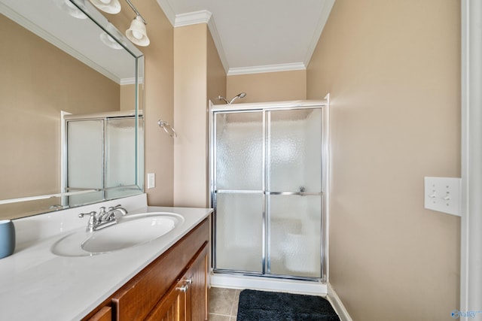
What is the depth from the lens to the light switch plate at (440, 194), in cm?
54.0
